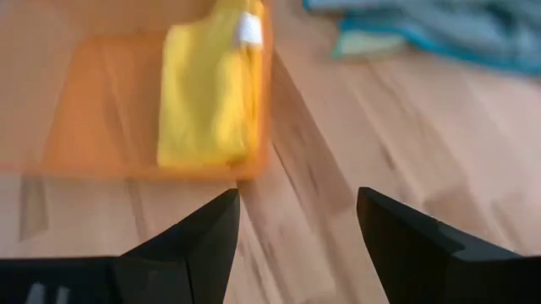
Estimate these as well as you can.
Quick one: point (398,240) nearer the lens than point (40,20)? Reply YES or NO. YES
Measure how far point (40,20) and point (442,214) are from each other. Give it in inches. approx. 20.2 inches
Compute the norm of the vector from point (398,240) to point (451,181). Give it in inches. approx. 7.2 inches
